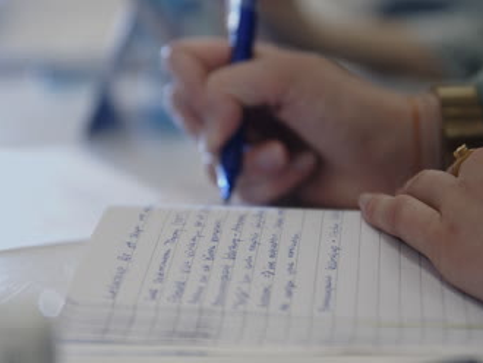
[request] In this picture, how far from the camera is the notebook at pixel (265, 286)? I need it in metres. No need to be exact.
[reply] 0.45 m
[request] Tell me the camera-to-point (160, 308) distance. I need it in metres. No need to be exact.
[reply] 0.44 m
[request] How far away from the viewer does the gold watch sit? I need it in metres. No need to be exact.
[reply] 0.56 m
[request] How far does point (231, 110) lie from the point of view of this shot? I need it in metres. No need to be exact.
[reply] 0.60 m
